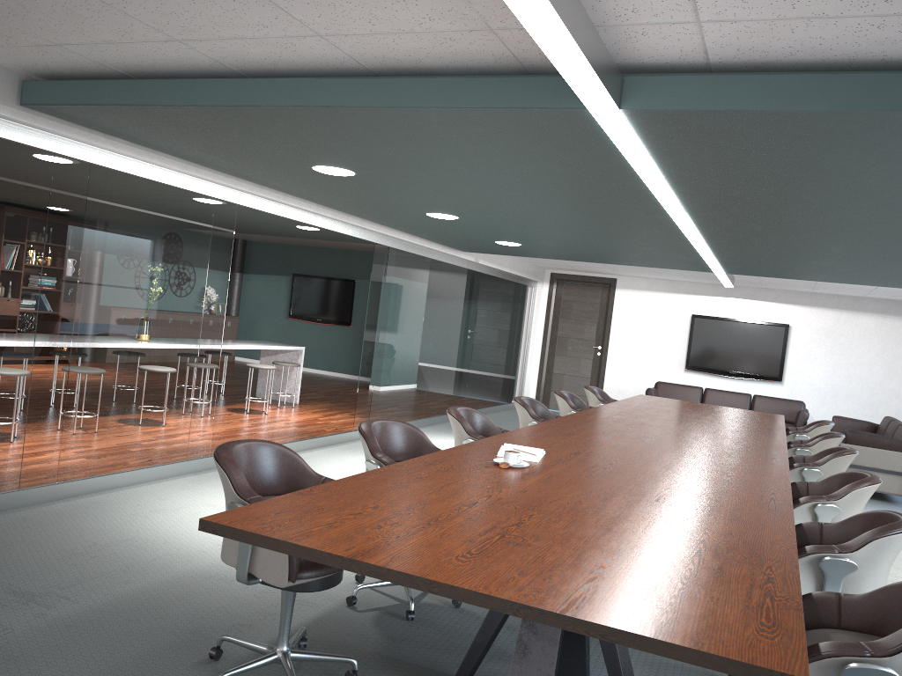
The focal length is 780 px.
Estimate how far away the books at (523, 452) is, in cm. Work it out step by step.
Edge pixels: (499, 450), (542, 457)
Physical span ≈ 19.5 cm
Span in the image = √((542 - 499)² + (457 - 450)²) = 44 px
Distance = focal length · physical span / span in the image = 780 · 19.5 / 44 = 345.7 cm
